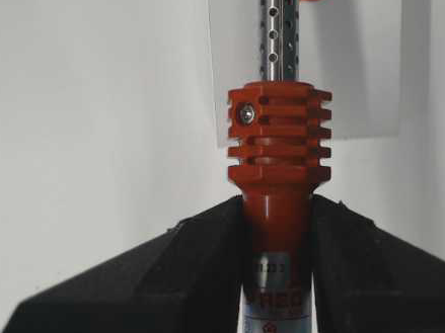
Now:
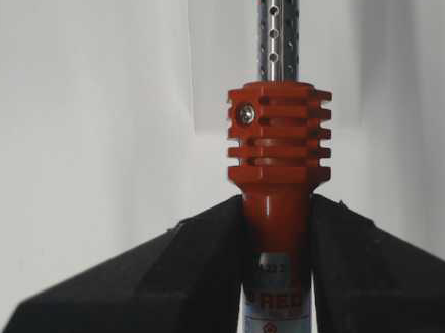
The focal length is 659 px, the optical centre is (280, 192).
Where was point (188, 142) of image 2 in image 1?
[211, 155]
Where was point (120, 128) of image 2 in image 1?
[138, 141]
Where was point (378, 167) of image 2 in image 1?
[416, 179]
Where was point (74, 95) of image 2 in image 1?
[89, 108]
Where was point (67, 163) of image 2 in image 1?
[83, 179]
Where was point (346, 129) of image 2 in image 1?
[381, 139]
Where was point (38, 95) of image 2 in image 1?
[51, 108]
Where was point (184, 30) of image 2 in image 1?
[206, 36]
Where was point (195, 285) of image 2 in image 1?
on the gripper
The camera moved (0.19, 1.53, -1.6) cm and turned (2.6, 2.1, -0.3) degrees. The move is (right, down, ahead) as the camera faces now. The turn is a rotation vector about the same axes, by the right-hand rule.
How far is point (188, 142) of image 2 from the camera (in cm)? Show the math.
Match in image 1: (211, 155)
Lens distortion: small
With the camera's turn undone = (211, 155) rotated by (-2.6, -2.1, 0.3) degrees = (187, 184)
Shift in y = 184 - 142 = 42 px
Pixels from centre = 184 - 192 = -8 px
Depth = (focal length * move down - pixels from centre * move ahead) / shift = (659 * 1.53 - (-8) * (-1.6)) / 42 = (1008.27 - 12.8) / 42 = 995.47 / 42 = 23.7 cm
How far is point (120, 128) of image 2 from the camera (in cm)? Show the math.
Match in image 1: (138, 141)
Lens distortion: small
With the camera's turn undone = (138, 141) rotated by (-2.6, -2.1, 0.3) degrees = (113, 170)
Shift in y = 170 - 128 = 42 px
Pixels from centre = 170 - 192 = -22 px
Depth = (focal length * move down - pixels from centre * move ahead) / shift = (659 * 1.53 - (-22) * (-1.6)) / 42 = (1008.27 - 35.2) / 42 = 973.07 / 42 = 23.2 cm
